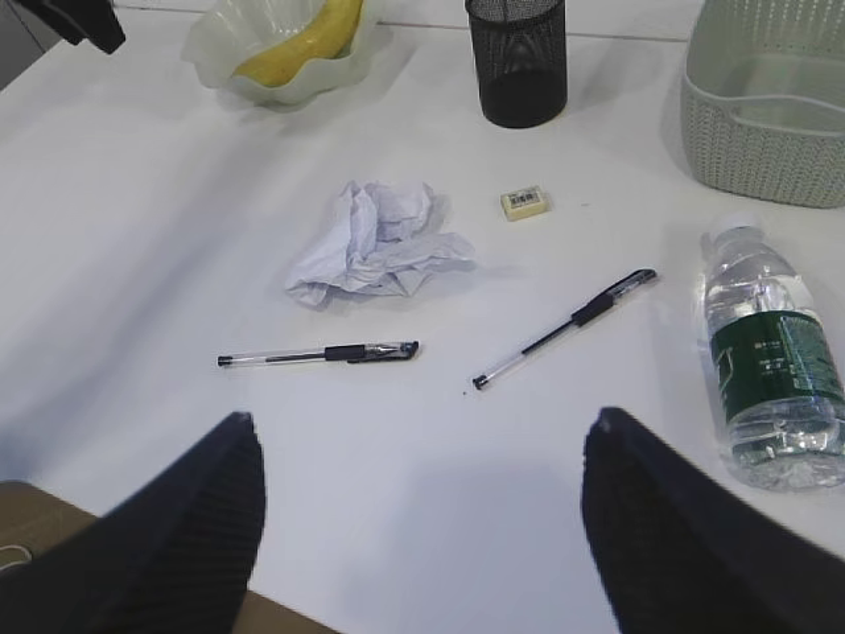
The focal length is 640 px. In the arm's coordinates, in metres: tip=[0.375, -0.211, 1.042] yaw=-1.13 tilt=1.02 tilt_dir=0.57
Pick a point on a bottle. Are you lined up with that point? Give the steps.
Bottle: at (773, 359)
Spot straight below the gripper: (514, 616)
Offset right in the image: about 0.150 m
Offset up in the image: about 0.112 m
Image right, in the arm's axes = (cos(yaw), sin(yaw)) = (cos(-1.13), sin(-1.13)) = (0.427, -0.904)
Image up, in the arm's axes = (-sin(yaw), cos(yaw)) = (0.904, 0.427)
Move = offset right * image right + offset up * image up = 0.150 * (0.427, -0.904) + 0.112 * (0.904, 0.427) = (0.165, -0.088) m
Goal = tip + move = (0.375, -0.211) + (0.165, -0.088) = (0.540, -0.299) m
Length of the move = sqrt(0.165^2 + (-0.088)^2) = 0.187 m
Lined up (within 0.02 m)? 0.187 >= 0.02, so no
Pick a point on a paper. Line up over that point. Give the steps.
Paper: at (383, 247)
Spot straight below the gripper: (514, 616)
Offset right in the image: about -0.072 m
Offset up in the image: about 0.244 m
Image right, in the arm's axes = (cos(yaw), sin(yaw)) = (cos(-1.13), sin(-1.13)) = (0.427, -0.904)
Image up, in the arm's axes = (-sin(yaw), cos(yaw)) = (0.904, 0.427)
Move = offset right * image right + offset up * image up = -0.072 * (0.427, -0.904) + 0.244 * (0.904, 0.427) = (0.190, 0.169) m
Goal = tip + move = (0.375, -0.211) + (0.190, 0.169) = (0.565, -0.042) m
Length of the move = sqrt(0.190^2 + 0.169^2) = 0.254 m
Lined up before the move (within 0.02 m)? 0.254 >= 0.02, so no
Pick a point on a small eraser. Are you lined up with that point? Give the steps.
Small eraser: at (523, 204)
Spot straight below the gripper: (514, 616)
Offset right in the image: about 0.033 m
Offset up in the image: about 0.296 m
Image right, in the arm's axes = (cos(yaw), sin(yaw)) = (cos(-1.13), sin(-1.13)) = (0.427, -0.904)
Image up, in the arm's axes = (-sin(yaw), cos(yaw)) = (0.904, 0.427)
Move = offset right * image right + offset up * image up = 0.033 * (0.427, -0.904) + 0.296 * (0.904, 0.427) = (0.282, 0.097) m
Goal = tip + move = (0.375, -0.211) + (0.282, 0.097) = (0.657, -0.114) m
Length of the move = sqrt(0.282^2 + 0.097^2) = 0.298 m
Lined up (within 0.02 m)? 0.298 >= 0.02, so no
